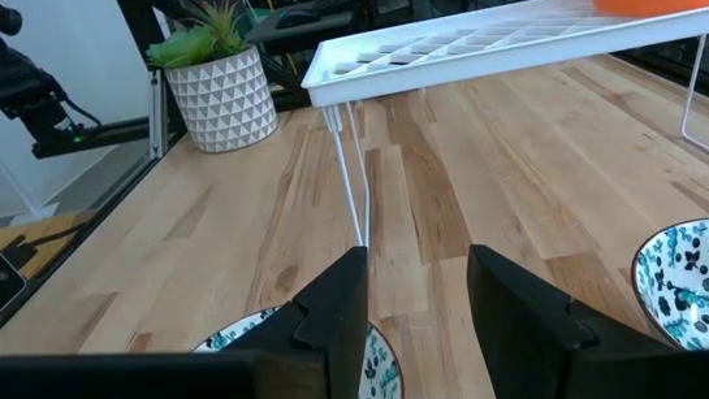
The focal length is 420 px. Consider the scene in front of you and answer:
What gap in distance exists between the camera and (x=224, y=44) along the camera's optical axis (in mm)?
601

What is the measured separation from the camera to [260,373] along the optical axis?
3.7 cm

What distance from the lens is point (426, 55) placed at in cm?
28.9

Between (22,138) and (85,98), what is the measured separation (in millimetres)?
445

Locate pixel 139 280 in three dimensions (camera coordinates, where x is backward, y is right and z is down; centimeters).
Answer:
(-39.6, -19.5, 7.3)

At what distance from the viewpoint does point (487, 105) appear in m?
0.575

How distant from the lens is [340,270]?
88 millimetres

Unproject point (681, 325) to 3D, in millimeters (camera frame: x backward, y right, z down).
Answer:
(-216, 177, 69)

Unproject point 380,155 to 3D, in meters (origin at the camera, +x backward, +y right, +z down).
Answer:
(-0.513, 0.033, -0.054)

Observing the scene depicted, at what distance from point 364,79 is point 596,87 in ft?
1.480

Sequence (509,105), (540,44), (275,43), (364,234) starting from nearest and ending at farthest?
1. (540,44)
2. (364,234)
3. (509,105)
4. (275,43)

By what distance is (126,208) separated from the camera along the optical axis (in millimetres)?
532

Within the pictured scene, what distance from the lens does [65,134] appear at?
0.784 metres

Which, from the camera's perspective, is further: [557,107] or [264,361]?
[557,107]

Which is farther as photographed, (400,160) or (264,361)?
(400,160)

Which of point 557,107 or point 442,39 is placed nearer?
point 442,39

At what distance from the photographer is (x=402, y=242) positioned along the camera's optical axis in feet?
1.172

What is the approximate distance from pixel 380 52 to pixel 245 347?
0.315m

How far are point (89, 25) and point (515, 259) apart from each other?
3.205 meters

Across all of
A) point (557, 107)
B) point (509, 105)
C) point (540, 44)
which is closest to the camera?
point (540, 44)

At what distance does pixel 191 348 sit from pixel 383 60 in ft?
0.821

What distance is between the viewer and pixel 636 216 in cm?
31.8

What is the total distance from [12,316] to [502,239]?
1.411 ft
